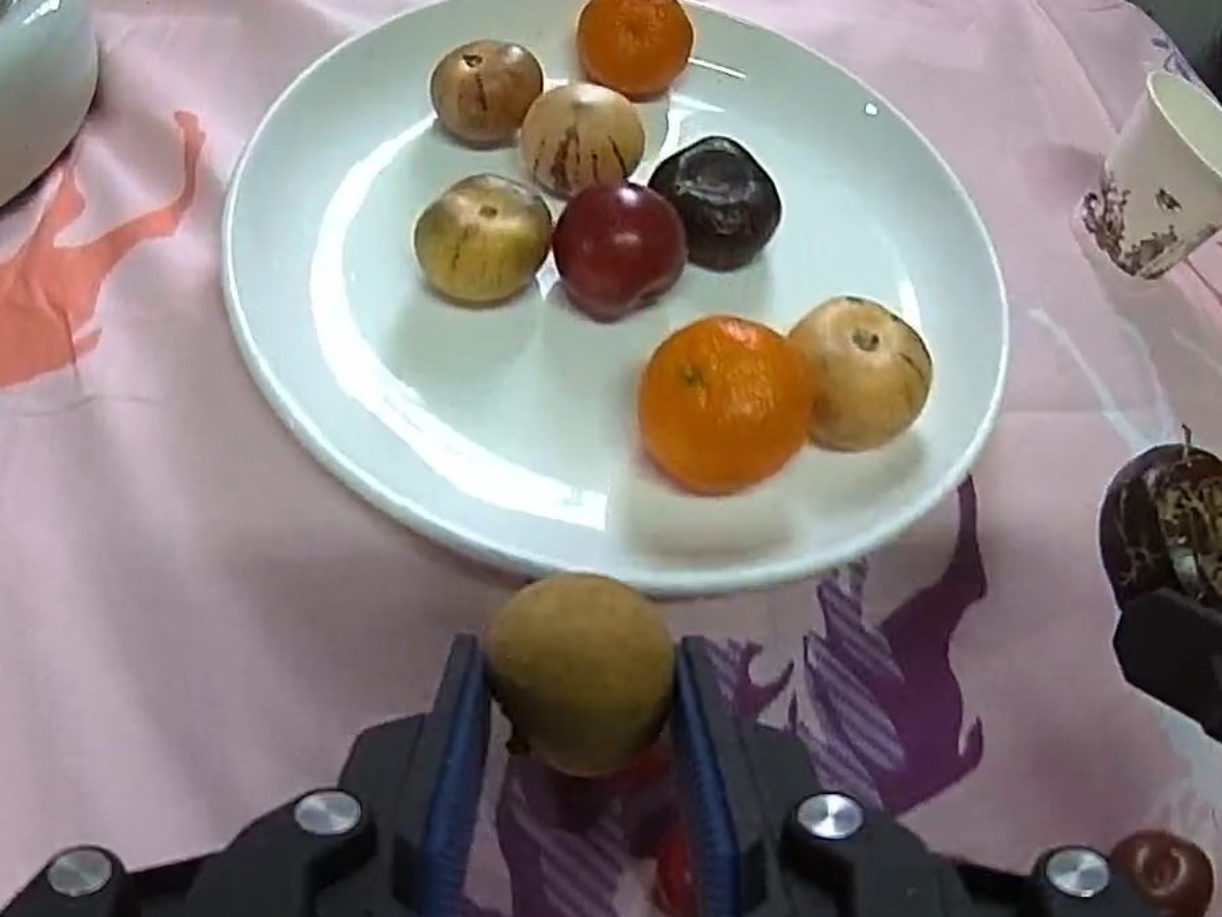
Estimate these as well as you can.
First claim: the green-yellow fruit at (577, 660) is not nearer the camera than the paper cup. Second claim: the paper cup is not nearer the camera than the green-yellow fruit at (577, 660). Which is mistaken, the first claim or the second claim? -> The first claim
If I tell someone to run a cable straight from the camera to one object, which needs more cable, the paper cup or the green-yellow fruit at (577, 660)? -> The paper cup
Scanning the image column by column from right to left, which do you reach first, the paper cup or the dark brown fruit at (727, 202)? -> The paper cup
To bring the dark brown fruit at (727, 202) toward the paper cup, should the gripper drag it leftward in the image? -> No
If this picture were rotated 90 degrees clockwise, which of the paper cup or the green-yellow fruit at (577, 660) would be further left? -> The green-yellow fruit
